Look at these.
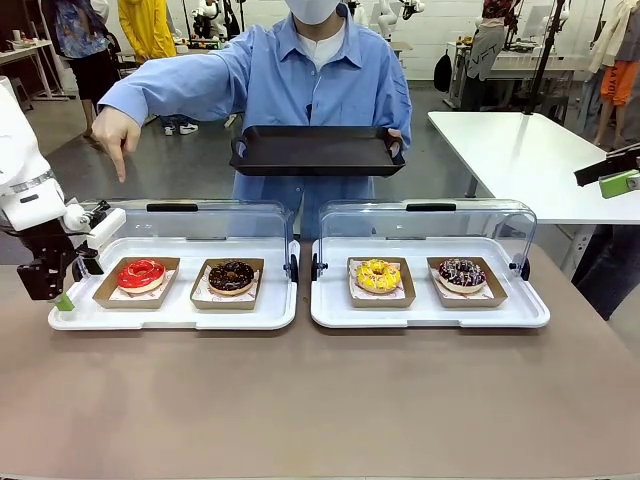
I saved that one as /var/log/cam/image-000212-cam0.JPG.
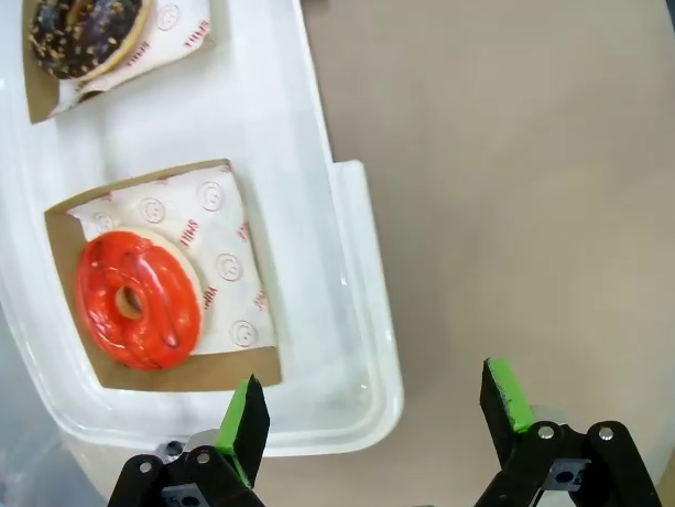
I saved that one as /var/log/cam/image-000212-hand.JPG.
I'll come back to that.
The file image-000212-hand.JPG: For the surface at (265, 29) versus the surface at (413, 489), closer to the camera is the surface at (265, 29).
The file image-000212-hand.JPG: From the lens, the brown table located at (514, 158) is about 0.218 m away.
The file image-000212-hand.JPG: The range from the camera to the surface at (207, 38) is 0.192 m.
